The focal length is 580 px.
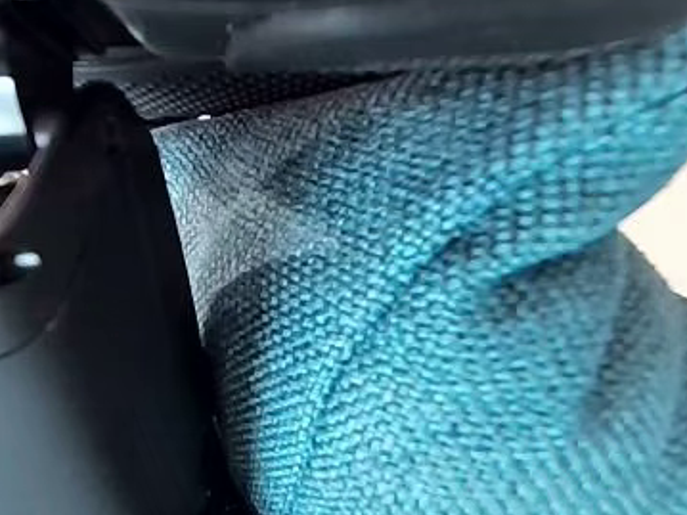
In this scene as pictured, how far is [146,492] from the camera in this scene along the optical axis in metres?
0.06

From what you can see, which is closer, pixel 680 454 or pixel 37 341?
pixel 37 341

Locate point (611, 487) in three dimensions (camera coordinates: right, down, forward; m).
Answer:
(0.029, 0.025, 0.067)

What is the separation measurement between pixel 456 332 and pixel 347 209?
0.056 ft

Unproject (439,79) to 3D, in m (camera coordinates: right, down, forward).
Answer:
(0.010, -0.019, 0.062)

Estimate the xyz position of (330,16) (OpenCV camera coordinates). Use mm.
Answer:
(-1, -21, 51)

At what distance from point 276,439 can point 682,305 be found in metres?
0.06

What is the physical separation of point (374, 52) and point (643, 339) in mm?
45

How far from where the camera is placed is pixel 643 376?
0.07 metres

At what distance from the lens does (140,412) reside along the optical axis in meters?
0.06

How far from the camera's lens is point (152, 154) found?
63 mm

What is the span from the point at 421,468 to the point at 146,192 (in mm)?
43

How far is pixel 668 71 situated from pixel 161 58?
2.06 inches

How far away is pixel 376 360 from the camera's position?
6.1cm

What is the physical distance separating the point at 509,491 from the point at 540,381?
0.042ft

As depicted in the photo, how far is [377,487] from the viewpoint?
65mm

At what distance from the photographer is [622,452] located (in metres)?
0.07

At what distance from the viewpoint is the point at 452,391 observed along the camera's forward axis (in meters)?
0.06

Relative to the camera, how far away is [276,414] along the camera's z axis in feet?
0.21
